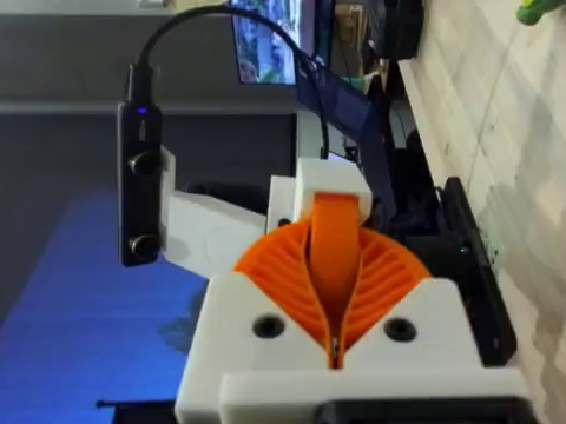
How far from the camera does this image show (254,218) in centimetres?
29.5

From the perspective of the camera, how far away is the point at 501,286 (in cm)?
35.7

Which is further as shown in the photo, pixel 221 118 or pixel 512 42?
pixel 221 118

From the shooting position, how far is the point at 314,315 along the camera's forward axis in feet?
0.385

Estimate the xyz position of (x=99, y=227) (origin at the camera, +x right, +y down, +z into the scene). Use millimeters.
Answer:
(-1014, 88, 2501)

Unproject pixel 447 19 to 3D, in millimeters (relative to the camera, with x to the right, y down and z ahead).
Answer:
(195, -229, 493)

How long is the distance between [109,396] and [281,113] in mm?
2473

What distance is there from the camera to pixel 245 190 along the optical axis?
35.0 centimetres

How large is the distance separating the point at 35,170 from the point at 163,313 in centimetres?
131.5

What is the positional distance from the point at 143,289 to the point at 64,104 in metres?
1.661

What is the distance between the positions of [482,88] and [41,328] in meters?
2.288

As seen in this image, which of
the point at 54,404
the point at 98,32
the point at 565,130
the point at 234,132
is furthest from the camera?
the point at 234,132

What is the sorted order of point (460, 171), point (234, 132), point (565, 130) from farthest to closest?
1. point (234, 132)
2. point (460, 171)
3. point (565, 130)

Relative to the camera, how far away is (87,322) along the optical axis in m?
2.160

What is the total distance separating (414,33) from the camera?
0.604 metres

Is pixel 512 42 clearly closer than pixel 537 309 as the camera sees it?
No

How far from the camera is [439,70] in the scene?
1.721 feet

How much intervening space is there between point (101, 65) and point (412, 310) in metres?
3.412

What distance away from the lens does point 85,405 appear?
1917 mm

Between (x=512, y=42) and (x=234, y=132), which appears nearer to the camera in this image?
(x=512, y=42)

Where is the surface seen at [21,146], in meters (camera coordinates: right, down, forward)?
(-1.651, -0.418, 2.888)

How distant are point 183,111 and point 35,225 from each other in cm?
156.4

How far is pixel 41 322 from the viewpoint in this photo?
215.9 cm
